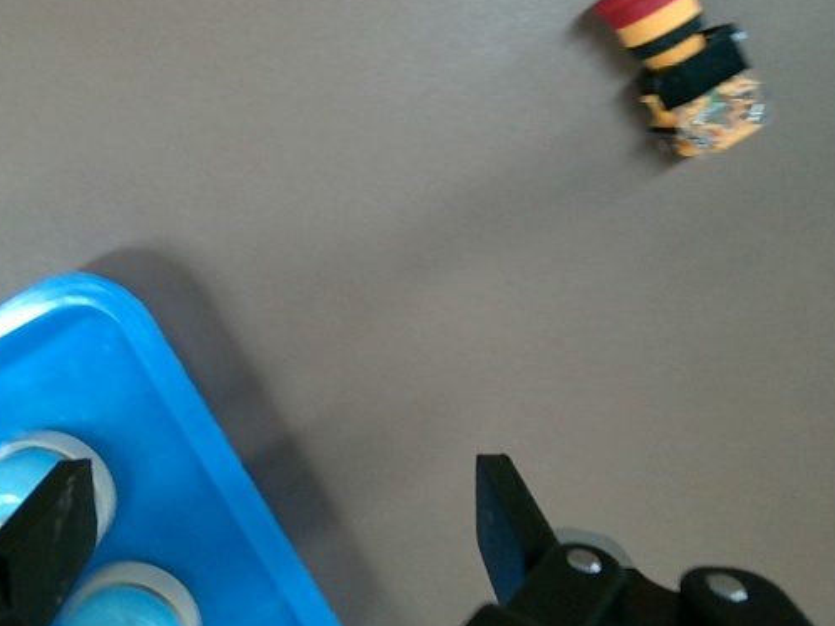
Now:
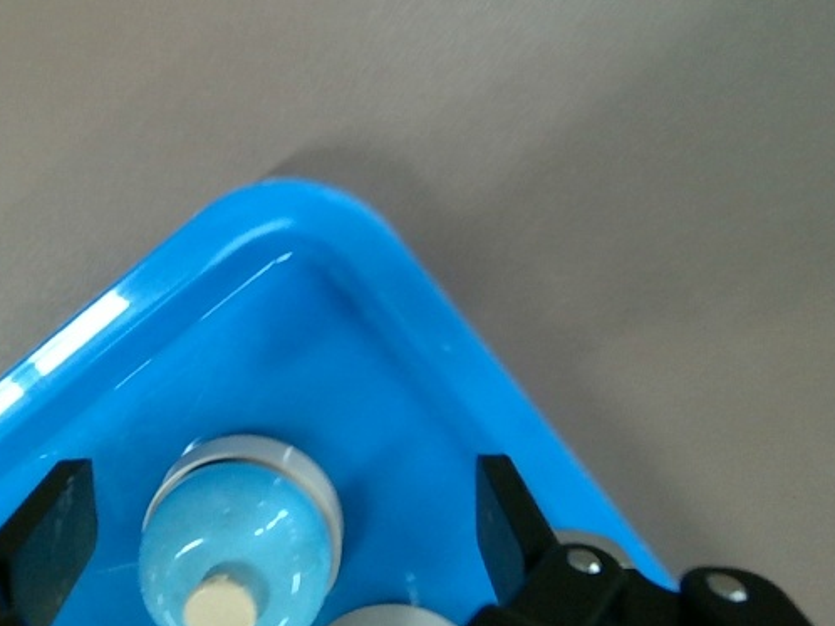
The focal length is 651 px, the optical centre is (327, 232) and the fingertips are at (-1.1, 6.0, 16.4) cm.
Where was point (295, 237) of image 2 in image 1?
[97, 310]
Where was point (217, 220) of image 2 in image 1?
[45, 293]
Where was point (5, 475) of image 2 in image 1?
out of view
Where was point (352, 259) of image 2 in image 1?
[130, 333]
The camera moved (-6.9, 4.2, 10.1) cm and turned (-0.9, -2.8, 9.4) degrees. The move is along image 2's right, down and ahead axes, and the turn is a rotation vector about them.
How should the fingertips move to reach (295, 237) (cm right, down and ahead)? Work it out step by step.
In image 1: (97, 310)
Lens distortion: small
Corrected for the turn = (97, 310) rotated by (0.9, 2.8, -9.4) degrees = (147, 332)
Shift in x = 147 − 295 = -148 px
Pixels from centre = 147 − 327 = -180 px
Depth = (focal length × move right − pixels from centre × move ahead) ÷ shift = (651 × (-6.9) − (-180) × 10.1) ÷ (-148) = (-4491.9 − (-1818)) ÷ (-148) = -2673.9 ÷ (-148) = 18.1 cm
Right of the camera = (x − centre x) × depth ÷ focal length = (295 − 327) × 18.1 ÷ 651 = -0.9 cm
Down from the camera = (y − centre y) × depth ÷ focal length = (237 − 232) × 18.1 ÷ 651 = 0.1 cm
Offset = (right, down, depth) − fingertips = (-0.9, 0.1, 18.1) − (-1.1, 6.0, 16.4) = (0.2, -5.9, 1.7) cm
Would the fingertips close on that exact spot? no
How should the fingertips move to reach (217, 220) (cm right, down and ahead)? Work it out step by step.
In image 1: (45, 293)
Lens distortion: small
Corrected for the turn = (45, 293) rotated by (0.9, 2.8, -9.4) degrees = (95, 323)
Shift in x = 95 − 217 = -122 px
Pixels from centre = 95 − 327 = -232 px
Depth = (focal length × move right − pixels from centre × move ahead) ÷ shift = (651 × (-6.9) − (-232) × 10.1) ÷ (-122) = (-4491.9 − (-2343.2)) ÷ (-122) = -2148.7 ÷ (-122) = 17.6 cm
Right of the camera = (x − centre x) × depth ÷ focal length = (217 − 327) × 17.6 ÷ 651 = -3.0 cm
Down from the camera = (y − centre y) × depth ÷ focal length = (220 − 232) × 17.6 ÷ 651 = -0.3 cm
Offset = (right, down, depth) − fingertips = (-3.0, -0.3, 17.6) − (-1.1, 6.0, 16.4) = (-1.9, -6.3, 1.2) cm
Would the fingertips close on that exact spot? no
